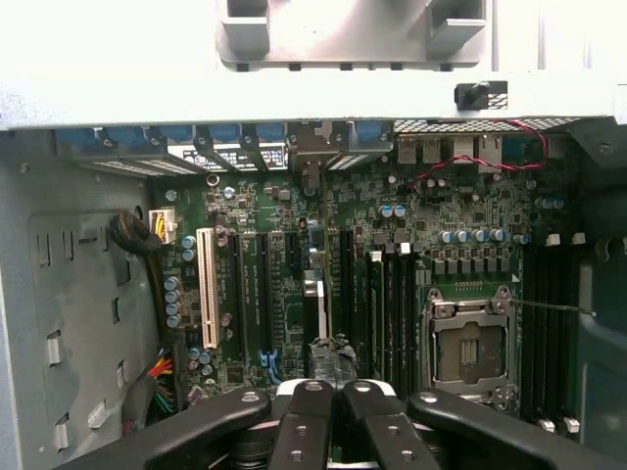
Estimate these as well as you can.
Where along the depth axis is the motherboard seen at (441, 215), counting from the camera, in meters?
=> I'd say 0.292 meters.
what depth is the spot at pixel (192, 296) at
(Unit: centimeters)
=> Approximately 28.5 centimeters.
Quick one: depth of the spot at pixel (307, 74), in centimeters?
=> I'd estimate 13.2 centimeters.
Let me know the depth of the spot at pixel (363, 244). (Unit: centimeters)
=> I'd estimate 29.0 centimeters.
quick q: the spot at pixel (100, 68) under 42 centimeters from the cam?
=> yes
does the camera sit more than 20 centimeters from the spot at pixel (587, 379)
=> yes
